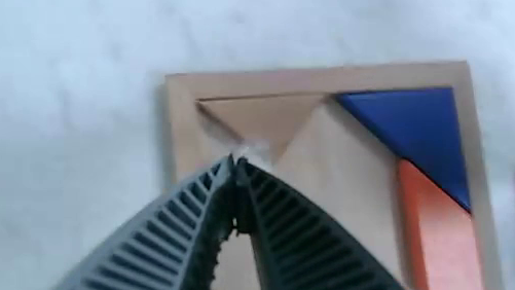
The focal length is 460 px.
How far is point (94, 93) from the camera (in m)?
0.164
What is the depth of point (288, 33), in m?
0.182
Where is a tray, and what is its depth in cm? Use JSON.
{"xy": [177, 121], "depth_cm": 16.3}
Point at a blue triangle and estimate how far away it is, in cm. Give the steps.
Position in the image: (410, 132)
Opposite edges: (400, 157), (451, 91)
Size in pixels = sqrt((451 - 400)^2 + (157 - 91)^2) = 83 px
Actual size ≈ 3.4 cm
Depth = focal length * actual size / size in pixels = 460 * 3.4 / 83 = 18.8 cm
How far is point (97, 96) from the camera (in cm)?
16.4
